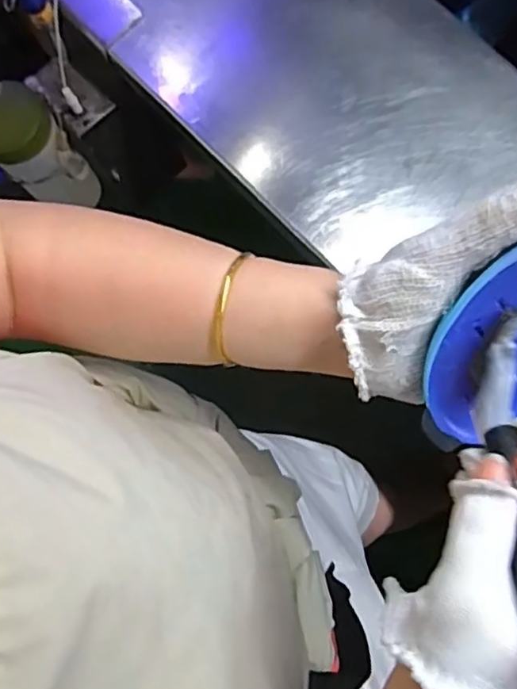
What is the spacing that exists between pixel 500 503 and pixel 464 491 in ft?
0.051

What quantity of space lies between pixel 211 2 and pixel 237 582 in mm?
545

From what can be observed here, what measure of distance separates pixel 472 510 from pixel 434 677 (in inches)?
2.52

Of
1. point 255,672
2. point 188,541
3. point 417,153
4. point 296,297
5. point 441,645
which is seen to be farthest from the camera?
point 417,153

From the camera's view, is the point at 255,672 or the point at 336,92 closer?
the point at 255,672

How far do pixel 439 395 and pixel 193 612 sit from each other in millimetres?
154

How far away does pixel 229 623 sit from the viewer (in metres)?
0.262

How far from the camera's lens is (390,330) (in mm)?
294

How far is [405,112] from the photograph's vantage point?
1.835 feet

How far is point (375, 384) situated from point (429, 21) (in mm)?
412

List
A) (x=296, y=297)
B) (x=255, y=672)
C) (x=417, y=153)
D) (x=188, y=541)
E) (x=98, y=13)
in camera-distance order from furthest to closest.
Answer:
(x=98, y=13) > (x=417, y=153) > (x=296, y=297) > (x=255, y=672) > (x=188, y=541)

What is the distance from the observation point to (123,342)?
35.6 cm

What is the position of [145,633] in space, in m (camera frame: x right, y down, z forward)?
(-0.038, 0.099, 0.213)

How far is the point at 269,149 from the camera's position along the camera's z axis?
583 millimetres

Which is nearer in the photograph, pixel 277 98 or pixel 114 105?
pixel 277 98

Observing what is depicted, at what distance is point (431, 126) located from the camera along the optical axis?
0.548 m

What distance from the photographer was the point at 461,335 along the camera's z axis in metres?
0.290

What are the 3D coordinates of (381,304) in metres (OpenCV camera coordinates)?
(0.058, -0.018, 0.294)

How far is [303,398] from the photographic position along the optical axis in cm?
66.1

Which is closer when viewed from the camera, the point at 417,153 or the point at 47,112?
the point at 417,153

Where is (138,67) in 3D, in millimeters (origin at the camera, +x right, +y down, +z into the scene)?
(-105, -247, 622)

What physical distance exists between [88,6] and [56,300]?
41.1 centimetres

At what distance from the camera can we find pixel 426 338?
29.9 centimetres
